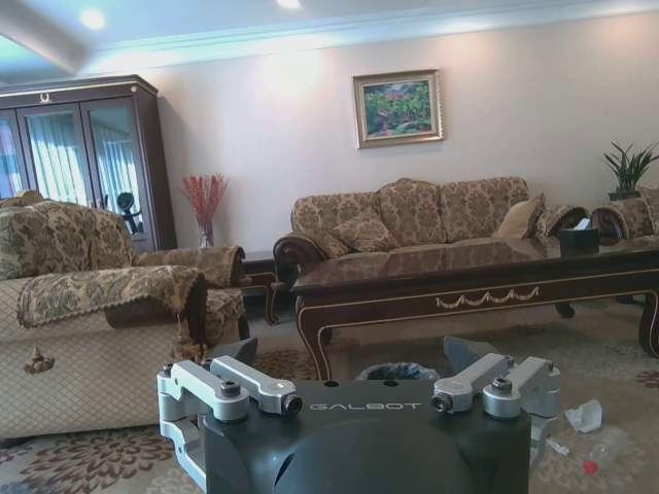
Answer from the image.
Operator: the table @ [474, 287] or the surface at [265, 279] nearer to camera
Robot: The table @ [474, 287], by the look of it.
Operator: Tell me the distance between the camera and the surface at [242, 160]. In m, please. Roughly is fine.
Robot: Roughly 3.8 meters.
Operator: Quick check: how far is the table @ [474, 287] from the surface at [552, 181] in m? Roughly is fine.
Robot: Just about 2.6 meters.
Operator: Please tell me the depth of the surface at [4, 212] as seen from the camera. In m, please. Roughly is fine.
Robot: Roughly 1.6 meters.
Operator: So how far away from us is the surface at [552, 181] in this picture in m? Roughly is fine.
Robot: About 3.8 meters.
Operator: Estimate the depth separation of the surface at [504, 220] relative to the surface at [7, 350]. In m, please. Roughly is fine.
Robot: 1.8 meters, approximately.
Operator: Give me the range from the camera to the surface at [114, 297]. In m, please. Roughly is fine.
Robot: It's 1.4 meters away.
